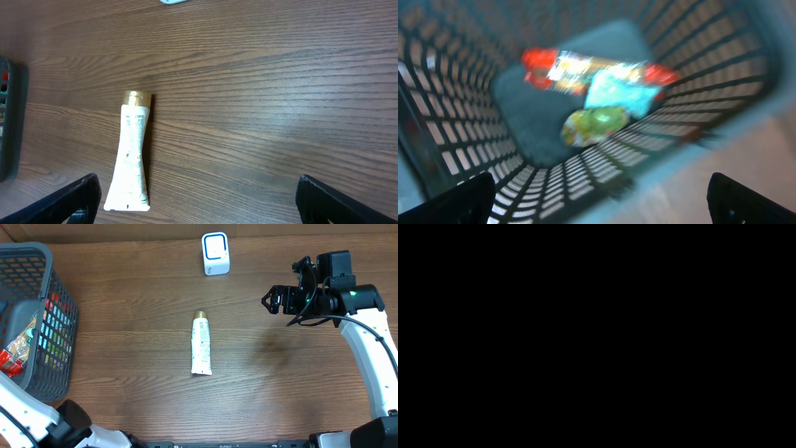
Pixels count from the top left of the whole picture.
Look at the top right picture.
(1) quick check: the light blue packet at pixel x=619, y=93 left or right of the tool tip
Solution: right
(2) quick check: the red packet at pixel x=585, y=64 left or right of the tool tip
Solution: left
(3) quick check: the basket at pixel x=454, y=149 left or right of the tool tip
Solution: left
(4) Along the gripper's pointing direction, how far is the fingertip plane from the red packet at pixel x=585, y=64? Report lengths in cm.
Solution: 33.9 cm
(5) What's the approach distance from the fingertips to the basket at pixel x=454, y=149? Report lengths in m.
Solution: 0.119 m
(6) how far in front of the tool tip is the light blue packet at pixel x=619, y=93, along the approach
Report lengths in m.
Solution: 0.329 m
